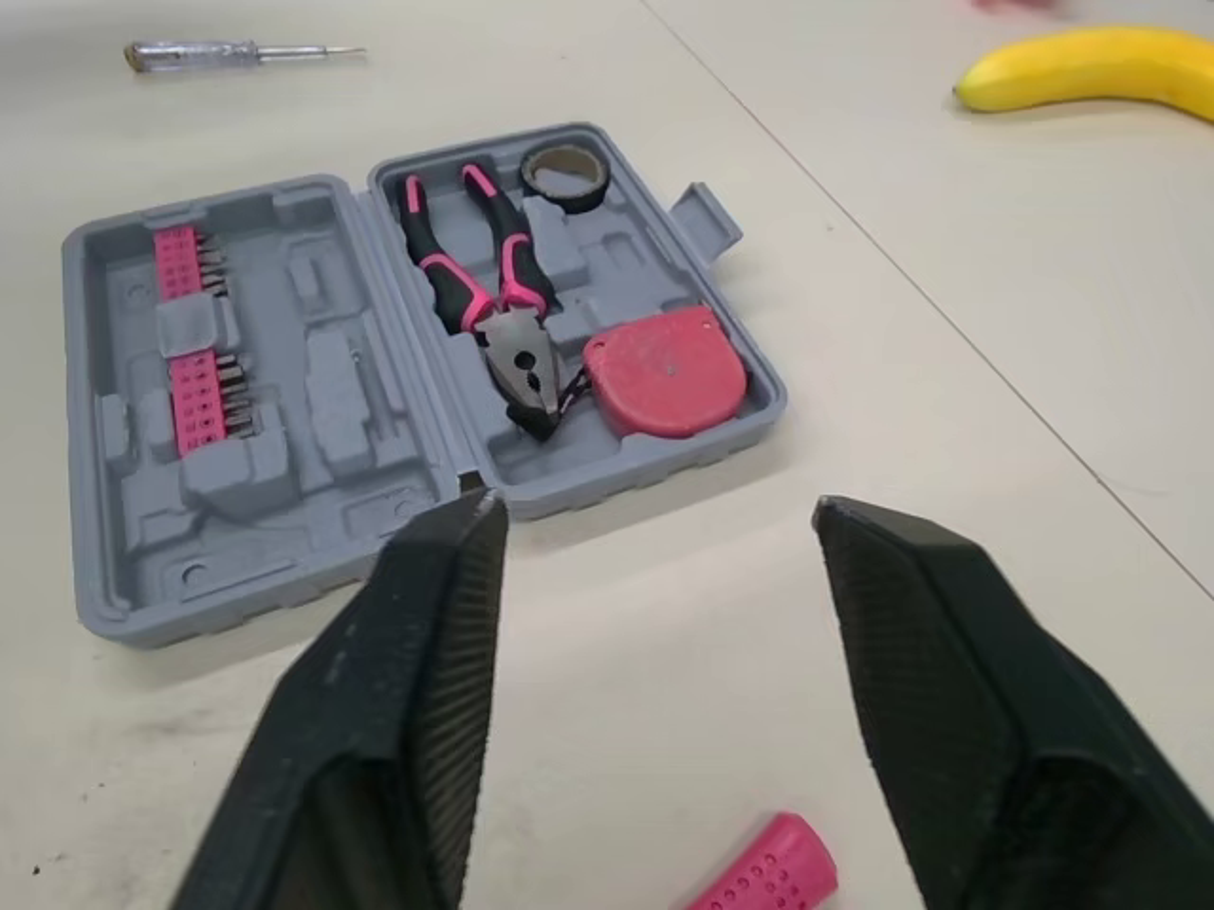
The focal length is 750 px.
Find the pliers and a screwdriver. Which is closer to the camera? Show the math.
Pliers: pixel (507, 321), depth ~ 29.9 cm
Screwdriver: pixel (145, 55), depth ~ 41.4 cm
Depths: 29.9 < 41.4
Closer to the camera: pliers
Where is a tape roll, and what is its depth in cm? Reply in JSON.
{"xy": [566, 175], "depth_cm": 36.0}
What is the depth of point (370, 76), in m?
0.421
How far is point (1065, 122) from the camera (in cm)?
43.3
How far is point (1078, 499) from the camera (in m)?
0.286
